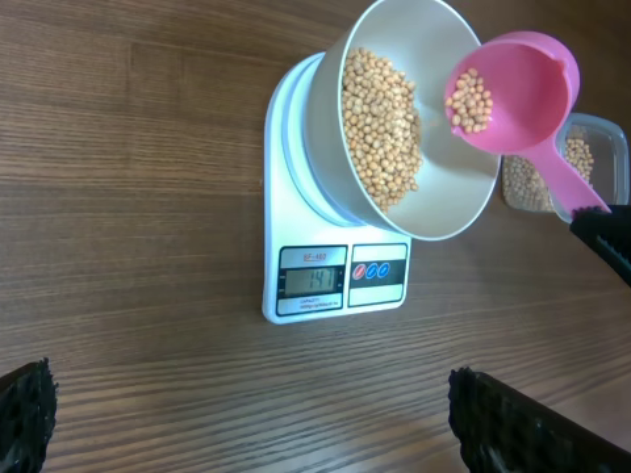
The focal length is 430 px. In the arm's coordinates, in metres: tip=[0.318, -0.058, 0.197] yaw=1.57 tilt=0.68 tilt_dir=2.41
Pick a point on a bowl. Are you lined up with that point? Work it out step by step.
Bowl: pixel (414, 32)
Spot straight below the gripper: (108, 295)
Error right in the picture ≈ 0.201 m
Error up in the picture ≈ 0.195 m
Picture right, in the arm's axes = (cos(yaw), sin(yaw)) = (cos(1.57), sin(1.57)) = (0.001, 1.000)
Picture up, in the arm's axes = (-sin(yaw), cos(yaw)) = (-1.000, 0.001)
Move = error right × picture right + error up × picture up = 0.201 × (0.001, 1.000) + 0.195 × (-1.000, 0.001) = (-0.195, 0.201) m
New position = tip + move = (0.318, -0.058) + (-0.195, 0.201) = (0.123, 0.143) m
Distance to move = √((-0.195)² + 0.201²) = 0.280 m
Lined up (within 0.02 m)? 0.280 ≥ 0.02, so no
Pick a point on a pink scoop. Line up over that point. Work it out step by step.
Pink scoop: pixel (526, 65)
Spot straight below the gripper: (108, 295)
Error right in the picture ≈ 0.206 m
Error up in the picture ≈ 0.141 m
Picture right, in the arm's axes = (cos(yaw), sin(yaw)) = (cos(1.57), sin(1.57)) = (0.001, 1.000)
Picture up, in the arm's axes = (-sin(yaw), cos(yaw)) = (-1.000, 0.001)
Move = error right × picture right + error up × picture up = 0.206 × (0.001, 1.000) + 0.141 × (-1.000, 0.001) = (-0.141, 0.206) m
New position = tip + move = (0.318, -0.058) + (-0.141, 0.206) = (0.177, 0.148) m
Distance to move = √((-0.141)² + 0.206²) = 0.250 m
Lined up already (within 0.02 m)? 0.250 ≥ 0.02, so no
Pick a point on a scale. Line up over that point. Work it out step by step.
Scale: pixel (335, 260)
Spot straight below the gripper: (108, 295)
Error right in the picture ≈ 0.175 m
Error up in the picture ≈ 0.023 m
Picture right, in the arm's axes = (cos(yaw), sin(yaw)) = (cos(1.57), sin(1.57)) = (0.001, 1.000)
Picture up, in the arm's axes = (-sin(yaw), cos(yaw)) = (-1.000, 0.001)
Move = error right × picture right + error up × picture up = 0.175 × (0.001, 1.000) + 0.023 × (-1.000, 0.001) = (-0.023, 0.175) m
New position = tip + move = (0.318, -0.058) + (-0.023, 0.175) = (0.295, 0.117) m
Distance to move = √((-0.023)² + 0.175²) = 0.177 m
Lined up already (within 0.02 m)? 0.177 ≥ 0.02, so no
